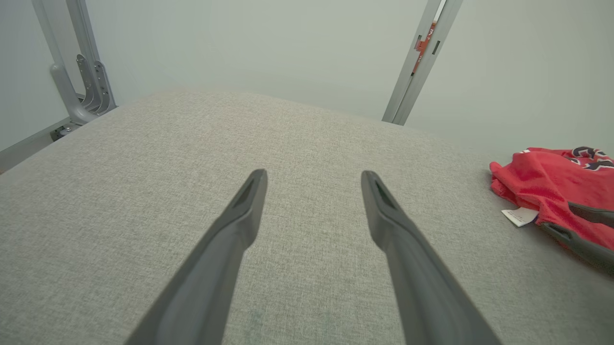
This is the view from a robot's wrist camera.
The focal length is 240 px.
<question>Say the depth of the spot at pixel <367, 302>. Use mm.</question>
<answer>171</answer>
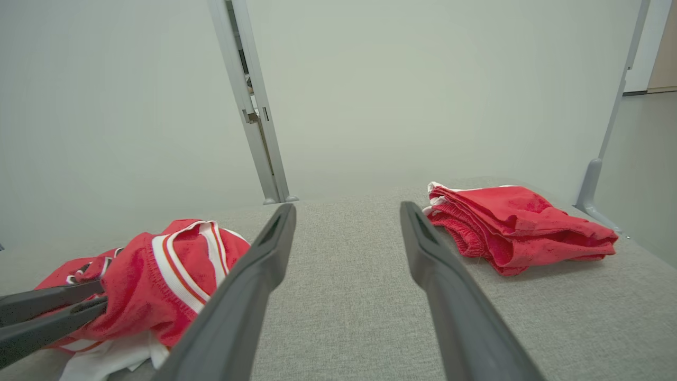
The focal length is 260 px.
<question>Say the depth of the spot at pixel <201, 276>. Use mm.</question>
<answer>226</answer>
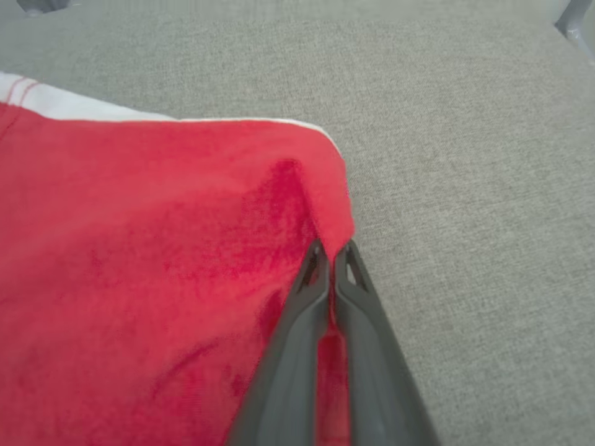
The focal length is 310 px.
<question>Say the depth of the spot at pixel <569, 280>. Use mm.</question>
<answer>123</answer>
